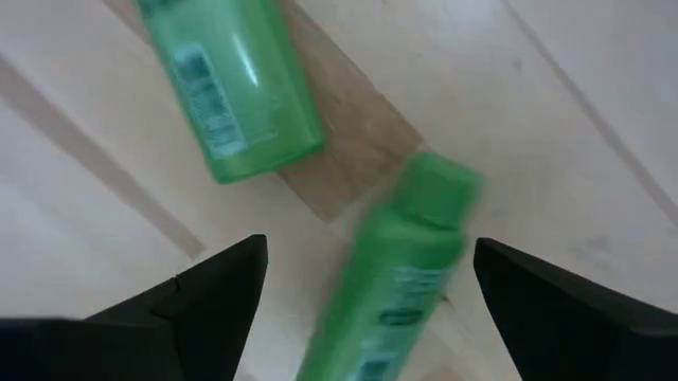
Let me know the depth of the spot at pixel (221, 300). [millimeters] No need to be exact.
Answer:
76 mm
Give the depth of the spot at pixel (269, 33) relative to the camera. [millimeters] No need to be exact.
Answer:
93 mm
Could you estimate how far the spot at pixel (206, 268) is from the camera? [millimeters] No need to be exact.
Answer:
80 mm
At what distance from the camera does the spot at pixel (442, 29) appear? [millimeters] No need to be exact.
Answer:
104 mm
